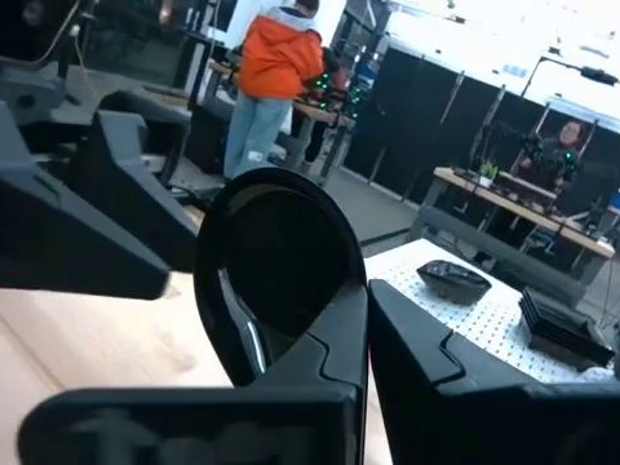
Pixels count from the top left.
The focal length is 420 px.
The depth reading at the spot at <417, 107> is 14.9 ft.
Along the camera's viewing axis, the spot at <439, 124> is 14.6 ft out.
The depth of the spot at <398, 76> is 15.0 ft.
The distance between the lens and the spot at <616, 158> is 11.6 ft.
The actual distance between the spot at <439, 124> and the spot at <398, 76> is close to 2.3 ft.
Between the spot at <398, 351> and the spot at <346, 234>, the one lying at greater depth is the spot at <346, 234>.
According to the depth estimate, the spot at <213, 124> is 11.7 ft from the camera.
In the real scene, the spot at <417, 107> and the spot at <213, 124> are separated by 7.4 ft, point to point.
